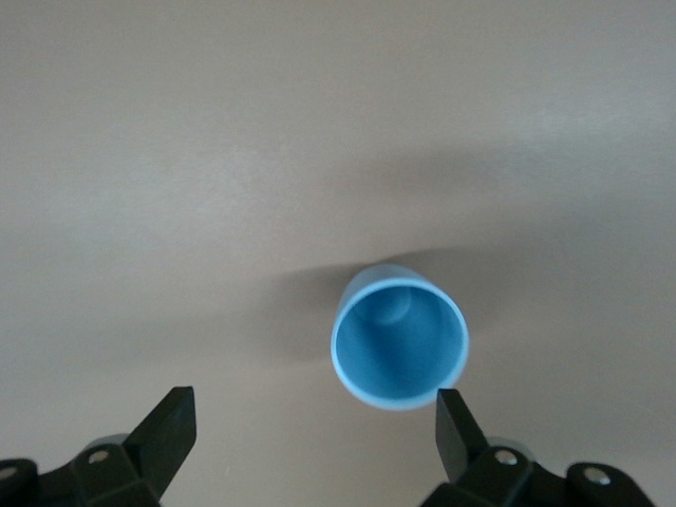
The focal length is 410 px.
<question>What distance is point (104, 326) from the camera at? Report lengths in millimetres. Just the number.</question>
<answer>332</answer>
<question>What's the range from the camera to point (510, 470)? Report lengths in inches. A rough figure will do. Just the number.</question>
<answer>4</answer>
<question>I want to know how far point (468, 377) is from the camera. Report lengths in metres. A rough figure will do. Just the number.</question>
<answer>0.34</answer>
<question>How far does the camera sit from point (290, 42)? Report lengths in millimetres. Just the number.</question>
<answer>296</answer>
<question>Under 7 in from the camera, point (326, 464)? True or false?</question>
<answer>False.</answer>
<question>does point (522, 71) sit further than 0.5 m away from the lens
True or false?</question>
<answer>False.</answer>
